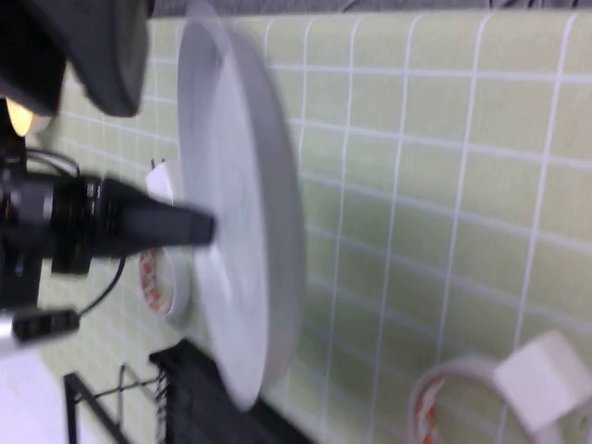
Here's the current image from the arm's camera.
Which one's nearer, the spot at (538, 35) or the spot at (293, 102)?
The spot at (538, 35).
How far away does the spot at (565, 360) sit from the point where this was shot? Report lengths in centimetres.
28.7 cm.
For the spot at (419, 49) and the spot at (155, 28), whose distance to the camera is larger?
The spot at (155, 28).
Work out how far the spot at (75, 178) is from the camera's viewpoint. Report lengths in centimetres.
35.1 cm.
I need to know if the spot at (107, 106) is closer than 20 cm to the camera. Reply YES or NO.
YES.
